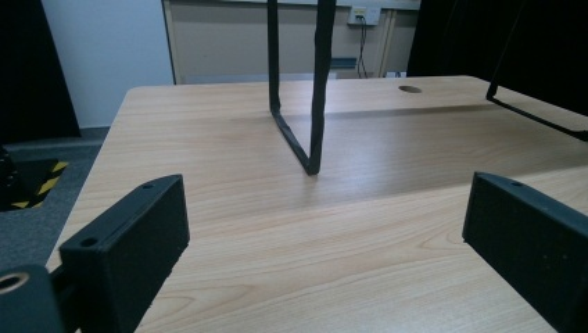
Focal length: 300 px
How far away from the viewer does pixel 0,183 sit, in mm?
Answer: 1226 mm.
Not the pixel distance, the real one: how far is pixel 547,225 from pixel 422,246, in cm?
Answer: 19.5 cm.
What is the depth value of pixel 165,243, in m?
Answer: 0.079 m.
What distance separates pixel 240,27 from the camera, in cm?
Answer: 154.8 cm.
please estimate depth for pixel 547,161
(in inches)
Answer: 16.0 in.
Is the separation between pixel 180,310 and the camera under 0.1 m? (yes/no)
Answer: No.
